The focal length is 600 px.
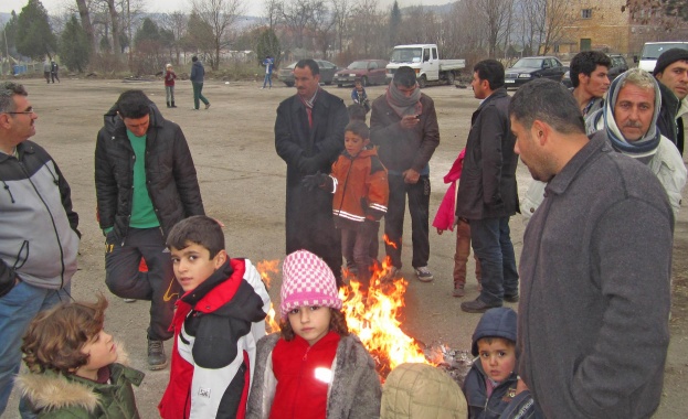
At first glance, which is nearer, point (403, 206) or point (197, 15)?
point (403, 206)

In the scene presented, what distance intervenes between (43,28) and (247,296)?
67.5m

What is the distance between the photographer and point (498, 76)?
16.5 feet

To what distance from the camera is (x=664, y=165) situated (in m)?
3.44

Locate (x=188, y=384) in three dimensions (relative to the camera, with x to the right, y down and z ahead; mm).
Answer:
(-736, 827, 2859)

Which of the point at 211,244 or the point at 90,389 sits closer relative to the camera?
the point at 90,389

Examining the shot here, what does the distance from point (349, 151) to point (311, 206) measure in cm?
59

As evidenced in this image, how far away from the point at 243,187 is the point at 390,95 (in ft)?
14.4

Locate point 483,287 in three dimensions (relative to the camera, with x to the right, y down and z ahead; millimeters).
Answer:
(1193, 668, 5188)

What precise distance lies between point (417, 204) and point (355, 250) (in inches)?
31.0

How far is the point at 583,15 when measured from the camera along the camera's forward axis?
50.9m

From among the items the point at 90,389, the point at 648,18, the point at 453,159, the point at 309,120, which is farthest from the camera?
the point at 453,159

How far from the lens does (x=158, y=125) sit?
416cm

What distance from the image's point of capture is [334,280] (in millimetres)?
3016

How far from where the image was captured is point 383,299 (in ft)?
15.6

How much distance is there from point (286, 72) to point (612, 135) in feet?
106

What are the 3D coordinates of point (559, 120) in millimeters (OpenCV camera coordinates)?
(719, -297, 2020)

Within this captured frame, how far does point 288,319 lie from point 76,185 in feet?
26.7

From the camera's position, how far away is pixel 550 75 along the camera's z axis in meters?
28.8

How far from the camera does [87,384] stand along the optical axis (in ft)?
8.20

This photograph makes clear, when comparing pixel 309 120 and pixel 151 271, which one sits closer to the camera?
pixel 151 271

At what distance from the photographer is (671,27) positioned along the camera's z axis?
634 cm

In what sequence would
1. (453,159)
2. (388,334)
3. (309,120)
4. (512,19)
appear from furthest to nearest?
(512,19)
(453,159)
(309,120)
(388,334)
